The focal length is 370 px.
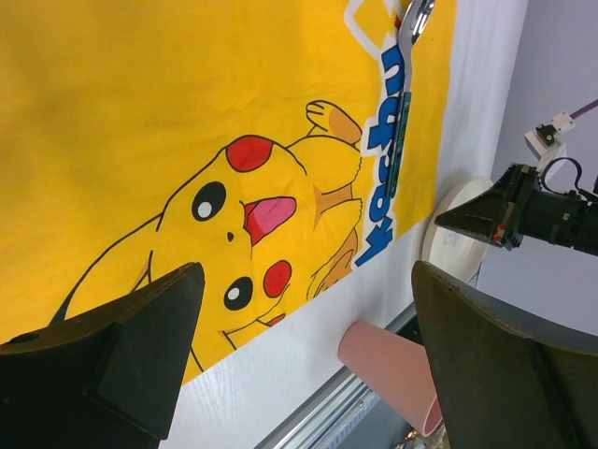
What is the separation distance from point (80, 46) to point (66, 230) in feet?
0.299

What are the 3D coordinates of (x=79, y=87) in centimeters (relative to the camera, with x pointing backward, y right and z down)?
(-17.4, -10.8, -6.6)

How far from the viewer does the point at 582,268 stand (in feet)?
2.187

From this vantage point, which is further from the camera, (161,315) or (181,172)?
(181,172)

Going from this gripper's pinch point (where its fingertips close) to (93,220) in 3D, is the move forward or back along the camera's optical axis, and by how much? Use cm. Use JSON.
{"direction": "forward", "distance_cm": 4.9}

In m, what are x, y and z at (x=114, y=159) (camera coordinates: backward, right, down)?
(-0.195, -0.102, -0.035)

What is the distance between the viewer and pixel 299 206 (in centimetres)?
31.4

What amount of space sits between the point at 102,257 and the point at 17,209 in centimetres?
4.9

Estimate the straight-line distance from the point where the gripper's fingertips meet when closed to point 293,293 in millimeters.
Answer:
207

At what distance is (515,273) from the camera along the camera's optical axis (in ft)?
2.501

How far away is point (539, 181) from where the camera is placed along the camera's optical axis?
1.422 ft

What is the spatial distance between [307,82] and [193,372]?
0.244m

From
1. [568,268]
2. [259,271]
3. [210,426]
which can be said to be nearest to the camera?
[259,271]

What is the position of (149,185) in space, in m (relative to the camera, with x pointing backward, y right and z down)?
(-0.214, -0.090, -0.023)

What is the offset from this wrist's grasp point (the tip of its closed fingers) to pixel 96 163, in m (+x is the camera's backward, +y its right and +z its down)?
(-0.040, -0.109, -0.052)

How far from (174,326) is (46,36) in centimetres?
14.2

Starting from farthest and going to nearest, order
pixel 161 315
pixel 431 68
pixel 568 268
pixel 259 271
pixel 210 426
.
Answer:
pixel 568 268 → pixel 431 68 → pixel 210 426 → pixel 259 271 → pixel 161 315

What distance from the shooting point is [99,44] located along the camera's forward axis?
0.569 feet

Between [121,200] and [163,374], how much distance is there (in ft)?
0.418

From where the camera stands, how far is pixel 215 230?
10.15 inches

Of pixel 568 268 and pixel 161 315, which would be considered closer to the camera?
pixel 161 315

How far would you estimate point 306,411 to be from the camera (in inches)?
17.72

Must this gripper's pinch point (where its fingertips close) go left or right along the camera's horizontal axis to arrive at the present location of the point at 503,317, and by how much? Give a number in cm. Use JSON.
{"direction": "right", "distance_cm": 4.7}

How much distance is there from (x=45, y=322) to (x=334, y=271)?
260 millimetres

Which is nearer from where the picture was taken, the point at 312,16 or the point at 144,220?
the point at 144,220

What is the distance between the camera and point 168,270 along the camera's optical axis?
0.242 metres

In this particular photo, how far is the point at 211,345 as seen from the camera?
11.62 inches
